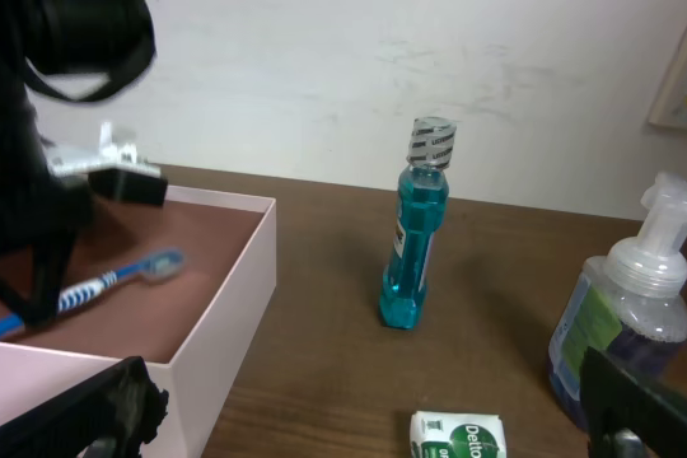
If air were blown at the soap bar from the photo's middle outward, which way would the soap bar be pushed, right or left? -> Right.
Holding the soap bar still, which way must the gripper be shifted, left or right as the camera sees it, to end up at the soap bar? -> Right.
